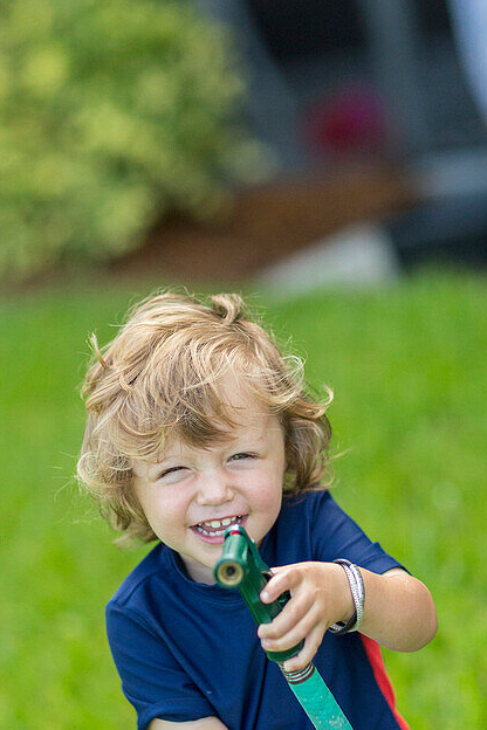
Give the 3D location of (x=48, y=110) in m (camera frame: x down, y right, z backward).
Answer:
(-1.58, -1.21, -8.10)

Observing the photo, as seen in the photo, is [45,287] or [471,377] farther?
[45,287]

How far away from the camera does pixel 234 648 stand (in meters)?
1.32

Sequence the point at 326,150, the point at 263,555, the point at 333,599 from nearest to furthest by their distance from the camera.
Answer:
the point at 333,599, the point at 263,555, the point at 326,150

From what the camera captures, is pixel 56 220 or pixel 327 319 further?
pixel 56 220

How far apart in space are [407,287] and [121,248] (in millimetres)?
2732

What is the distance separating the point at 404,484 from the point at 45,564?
1097 millimetres

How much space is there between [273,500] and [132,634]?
0.73 ft

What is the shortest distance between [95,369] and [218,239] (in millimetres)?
6651

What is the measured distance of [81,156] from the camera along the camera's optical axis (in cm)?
803

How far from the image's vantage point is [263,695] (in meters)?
1.33

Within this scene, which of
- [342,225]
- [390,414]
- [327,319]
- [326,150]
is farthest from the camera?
[326,150]

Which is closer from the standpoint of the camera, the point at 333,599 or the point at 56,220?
the point at 333,599

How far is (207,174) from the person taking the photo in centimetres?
845

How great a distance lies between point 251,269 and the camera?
744cm

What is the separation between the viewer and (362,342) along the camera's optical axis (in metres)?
4.90

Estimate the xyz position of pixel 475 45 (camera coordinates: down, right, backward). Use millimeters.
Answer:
(-1655, 1206, -6745)

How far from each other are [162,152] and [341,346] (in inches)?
135

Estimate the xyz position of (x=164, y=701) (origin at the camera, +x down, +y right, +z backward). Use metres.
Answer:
(0.35, -0.08, -1.31)

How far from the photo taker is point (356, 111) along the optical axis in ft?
30.2

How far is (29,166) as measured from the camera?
8090mm

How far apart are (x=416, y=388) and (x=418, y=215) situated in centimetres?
250

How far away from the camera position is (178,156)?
815cm
